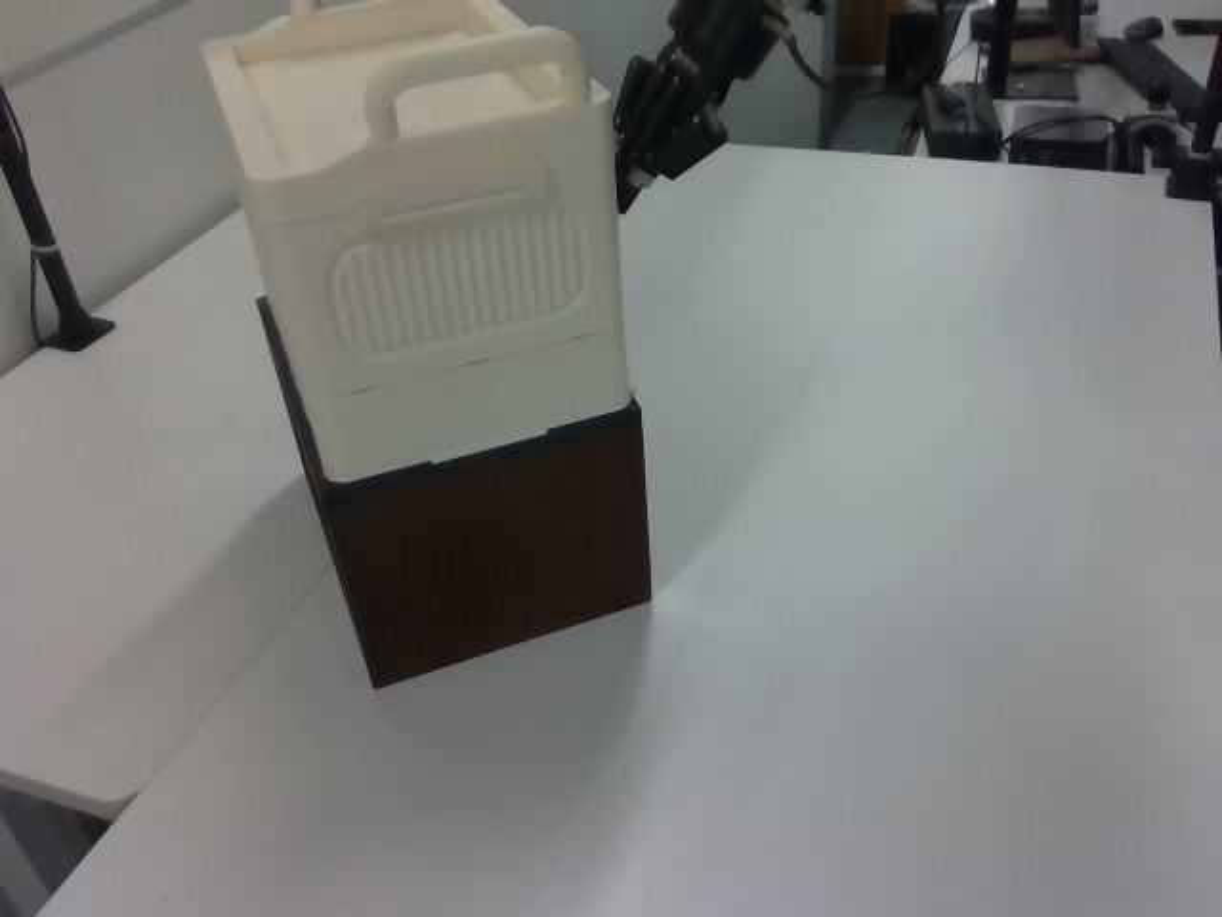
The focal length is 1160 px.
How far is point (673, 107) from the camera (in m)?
0.83
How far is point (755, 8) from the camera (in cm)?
78.8
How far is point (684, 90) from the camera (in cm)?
82.2
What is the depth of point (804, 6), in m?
0.80
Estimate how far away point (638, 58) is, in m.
0.88
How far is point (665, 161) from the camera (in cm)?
82.9
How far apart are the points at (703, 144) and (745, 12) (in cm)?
9.0
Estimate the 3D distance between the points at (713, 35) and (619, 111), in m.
0.11
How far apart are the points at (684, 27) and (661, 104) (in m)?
0.05
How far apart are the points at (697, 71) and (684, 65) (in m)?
0.02
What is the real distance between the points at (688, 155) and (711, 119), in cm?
3.5
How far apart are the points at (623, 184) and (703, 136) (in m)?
0.08
